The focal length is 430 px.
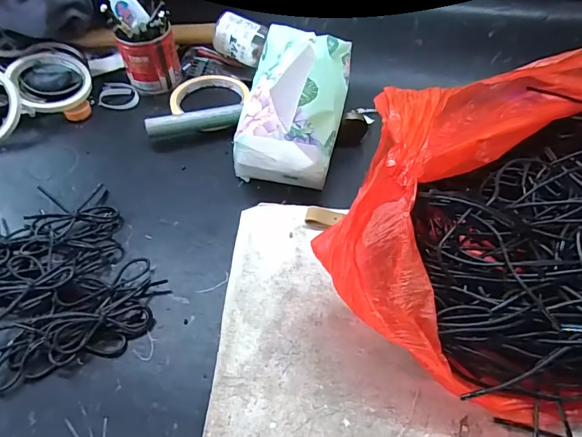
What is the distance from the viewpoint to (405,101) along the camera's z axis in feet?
0.958

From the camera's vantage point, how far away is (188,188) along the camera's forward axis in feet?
1.425

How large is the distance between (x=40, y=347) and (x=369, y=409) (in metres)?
0.242

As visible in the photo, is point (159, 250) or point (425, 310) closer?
point (425, 310)

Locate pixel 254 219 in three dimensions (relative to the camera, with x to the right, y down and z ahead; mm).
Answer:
(-32, 1, 376)

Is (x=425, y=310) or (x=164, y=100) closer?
(x=425, y=310)

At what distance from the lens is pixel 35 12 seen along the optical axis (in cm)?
47.4

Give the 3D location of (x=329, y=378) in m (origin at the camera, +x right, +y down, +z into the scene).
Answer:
(0.026, 0.107, 0.289)

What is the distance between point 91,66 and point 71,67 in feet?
0.102

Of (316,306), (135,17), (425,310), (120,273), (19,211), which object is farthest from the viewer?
(135,17)

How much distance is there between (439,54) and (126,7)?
37.3 cm

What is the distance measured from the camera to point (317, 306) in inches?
12.67

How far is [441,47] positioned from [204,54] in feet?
0.982

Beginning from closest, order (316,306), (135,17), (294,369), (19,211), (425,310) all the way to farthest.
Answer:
(425,310), (294,369), (316,306), (19,211), (135,17)

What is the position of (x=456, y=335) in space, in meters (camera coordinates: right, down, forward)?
(0.109, 0.077, 0.284)

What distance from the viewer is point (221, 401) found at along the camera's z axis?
279 mm

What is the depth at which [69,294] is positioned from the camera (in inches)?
13.44

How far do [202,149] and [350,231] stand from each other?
0.878 ft

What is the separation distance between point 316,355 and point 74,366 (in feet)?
0.591

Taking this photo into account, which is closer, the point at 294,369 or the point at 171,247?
the point at 294,369

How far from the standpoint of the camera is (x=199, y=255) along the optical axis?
0.388 meters

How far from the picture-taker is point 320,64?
1.276 feet

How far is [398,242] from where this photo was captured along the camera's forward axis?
0.885ft
